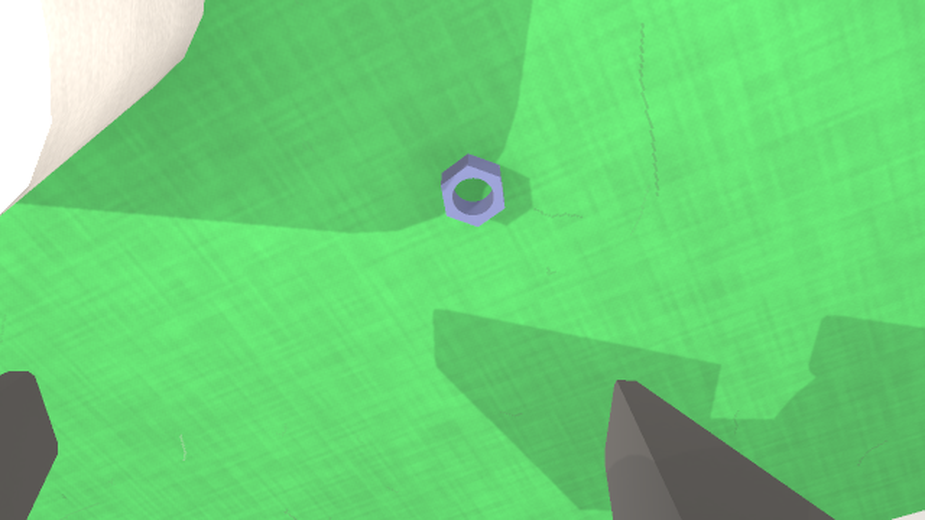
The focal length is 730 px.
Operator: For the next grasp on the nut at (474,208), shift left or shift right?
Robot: Right.
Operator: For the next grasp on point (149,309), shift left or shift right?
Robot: Left.
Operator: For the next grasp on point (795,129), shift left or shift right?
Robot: Right.
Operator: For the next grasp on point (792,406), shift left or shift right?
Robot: Right.
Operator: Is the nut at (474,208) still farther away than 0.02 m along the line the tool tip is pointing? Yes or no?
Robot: Yes.
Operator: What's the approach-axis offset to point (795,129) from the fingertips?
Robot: 61 mm.
